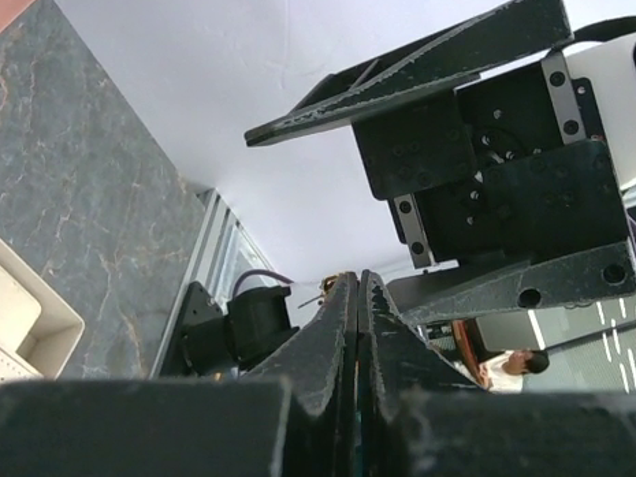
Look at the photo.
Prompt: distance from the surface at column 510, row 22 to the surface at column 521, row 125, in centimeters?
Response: Estimated: 4.9 cm.

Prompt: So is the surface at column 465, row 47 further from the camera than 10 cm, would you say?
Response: yep

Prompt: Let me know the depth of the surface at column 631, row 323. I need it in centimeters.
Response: Around 379.2 cm.

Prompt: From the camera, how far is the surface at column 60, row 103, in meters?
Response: That's 0.611 m.

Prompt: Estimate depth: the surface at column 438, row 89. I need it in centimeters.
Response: Around 18.8 cm.

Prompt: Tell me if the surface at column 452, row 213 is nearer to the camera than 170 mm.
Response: nope

